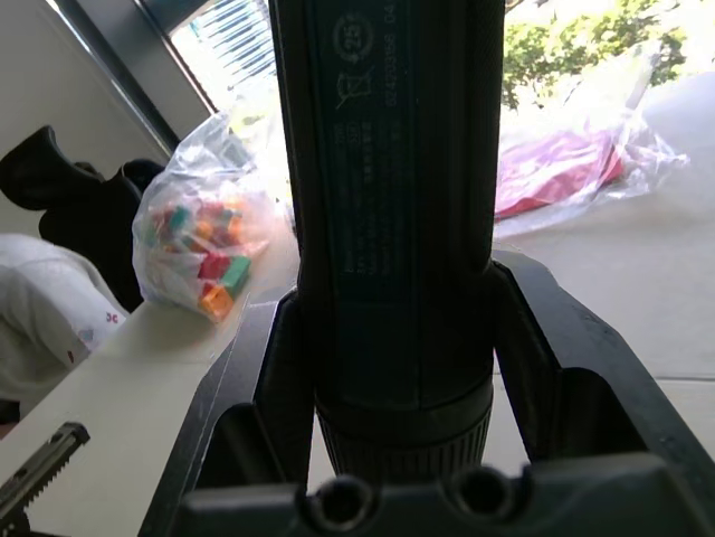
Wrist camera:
The estimated depth of pixel (x=515, y=267) from the camera is 0.078 m.
Looking through the camera, pixel (x=260, y=208) is about 0.534 m away.
Measured from the camera, pixel (x=559, y=196) is 0.339 m away.
Seen from the camera, pixel (x=244, y=436) lies at a depth of 0.061 m.
Seen from the camera, pixel (x=665, y=338) lies further off than pixel (x=468, y=335) by about 0.150 m.
From the lens, pixel (x=434, y=109) is about 0.063 m away.
